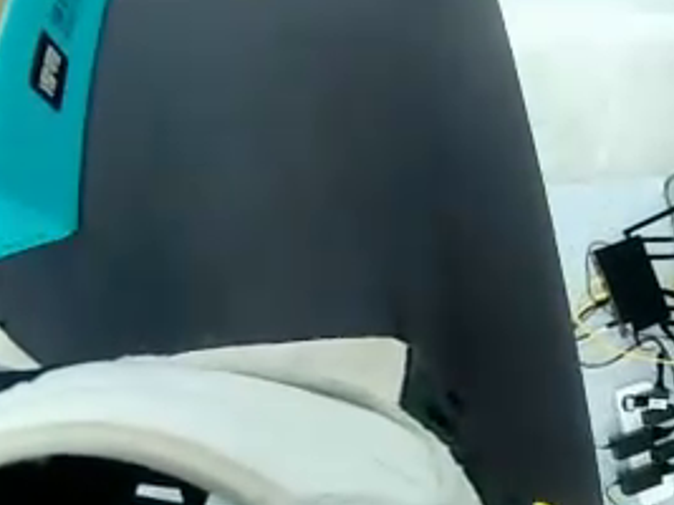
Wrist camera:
As for pixel (644,39) and pixel (59,140), the farther away is pixel (644,39).
Measured from the camera, pixel (526,321) is 398 mm away.
Pixel (354,112) is at a depth of 449 mm.
